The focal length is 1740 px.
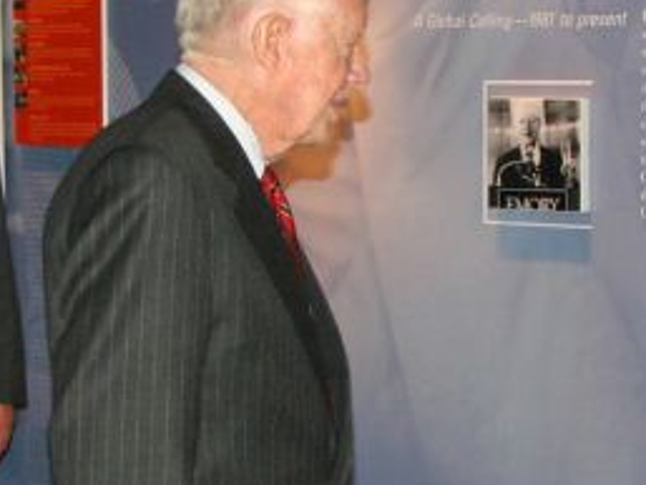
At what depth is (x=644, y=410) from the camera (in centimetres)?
374

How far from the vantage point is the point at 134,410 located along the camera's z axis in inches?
86.7

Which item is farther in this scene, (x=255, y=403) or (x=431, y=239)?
(x=431, y=239)

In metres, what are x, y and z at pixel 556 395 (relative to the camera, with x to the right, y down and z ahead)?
(0.53, 0.35, 3.89)

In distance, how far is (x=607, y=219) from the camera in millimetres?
3774

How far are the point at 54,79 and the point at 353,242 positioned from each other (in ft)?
3.85

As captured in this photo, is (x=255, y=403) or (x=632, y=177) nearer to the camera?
(x=255, y=403)

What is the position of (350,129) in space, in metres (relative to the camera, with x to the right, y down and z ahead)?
(0.07, -0.27, 4.24)

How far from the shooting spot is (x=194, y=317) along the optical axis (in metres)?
2.23

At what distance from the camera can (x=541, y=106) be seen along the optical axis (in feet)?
12.6

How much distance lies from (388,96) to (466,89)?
0.23 m

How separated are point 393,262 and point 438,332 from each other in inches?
8.3

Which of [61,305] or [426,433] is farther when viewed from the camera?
[426,433]

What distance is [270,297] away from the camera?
2.32 m

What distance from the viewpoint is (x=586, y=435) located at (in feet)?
12.6

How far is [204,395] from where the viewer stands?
2289 mm

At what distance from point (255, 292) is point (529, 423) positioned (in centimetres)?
178

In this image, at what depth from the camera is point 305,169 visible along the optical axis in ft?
14.3

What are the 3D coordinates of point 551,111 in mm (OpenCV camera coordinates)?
(508, -290, 3841)

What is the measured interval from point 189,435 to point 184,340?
13 centimetres

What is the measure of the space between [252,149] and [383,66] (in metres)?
1.80
